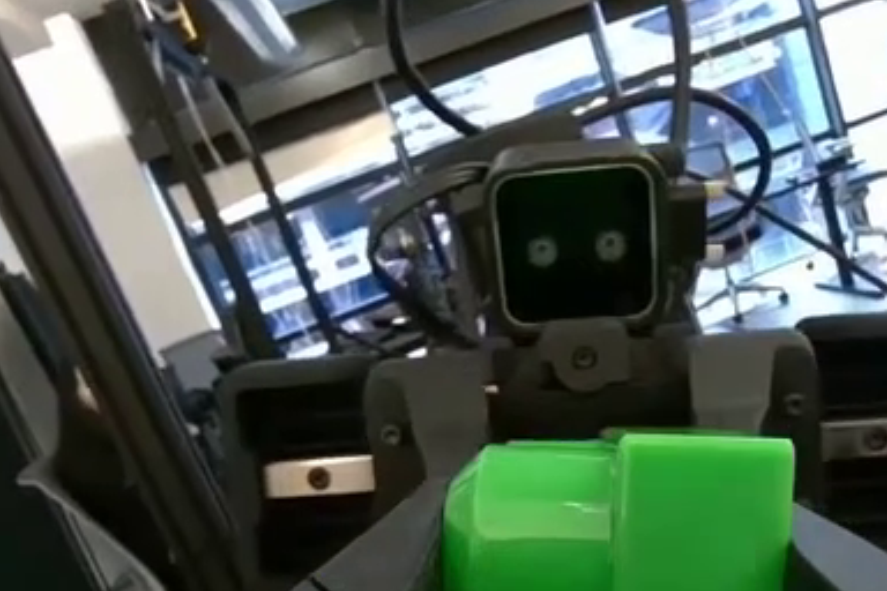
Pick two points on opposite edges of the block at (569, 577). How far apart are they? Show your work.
Real size ≈ 3.7 cm
Opposite edges: (447, 573), (782, 584)
Size in pixels = sqrt((782 - 447)^2 + (584 - 573)^2) = 335 px
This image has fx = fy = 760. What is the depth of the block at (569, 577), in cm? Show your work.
Depth = focal length * real size / size in pixels = 760 * 3.7 / 335 = 8.4 cm
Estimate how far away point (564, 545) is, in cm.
8.3
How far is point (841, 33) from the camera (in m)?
4.257
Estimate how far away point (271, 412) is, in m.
0.200
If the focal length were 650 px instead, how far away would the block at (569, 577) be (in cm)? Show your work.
Depth = focal length * real size / size in pixels = 650 * 3.7 / 335 = 7.2 cm
